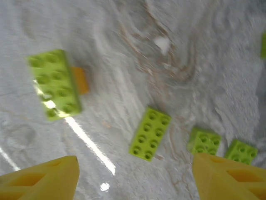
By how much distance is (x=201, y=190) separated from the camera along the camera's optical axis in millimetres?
84

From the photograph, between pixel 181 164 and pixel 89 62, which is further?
pixel 181 164

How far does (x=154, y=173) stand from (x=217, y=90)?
14.3 cm

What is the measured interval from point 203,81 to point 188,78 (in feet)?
0.065

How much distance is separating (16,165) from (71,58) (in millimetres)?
169

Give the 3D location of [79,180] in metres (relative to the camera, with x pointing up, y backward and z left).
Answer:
(-0.114, -0.230, 0.078)

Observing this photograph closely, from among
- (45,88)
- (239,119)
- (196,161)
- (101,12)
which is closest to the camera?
(196,161)

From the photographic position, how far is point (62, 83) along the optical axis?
0.152 m

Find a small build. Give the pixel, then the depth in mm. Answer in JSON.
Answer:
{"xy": [54, 84], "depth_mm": 152}

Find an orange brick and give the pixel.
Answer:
(80, 80)

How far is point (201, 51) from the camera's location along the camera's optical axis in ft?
0.671

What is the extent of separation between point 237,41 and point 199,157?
0.185 metres

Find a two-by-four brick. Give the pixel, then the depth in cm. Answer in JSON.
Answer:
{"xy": [149, 133], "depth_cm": 20.0}

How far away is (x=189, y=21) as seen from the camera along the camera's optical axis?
0.653 feet

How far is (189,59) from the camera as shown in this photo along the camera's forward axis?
0.676 feet

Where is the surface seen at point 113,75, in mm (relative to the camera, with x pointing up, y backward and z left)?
(31, -208, 25)

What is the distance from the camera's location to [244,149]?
213mm

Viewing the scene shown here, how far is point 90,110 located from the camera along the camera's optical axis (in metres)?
0.214

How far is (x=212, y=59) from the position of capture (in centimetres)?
20.6

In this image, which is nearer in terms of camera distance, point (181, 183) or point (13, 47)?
point (13, 47)
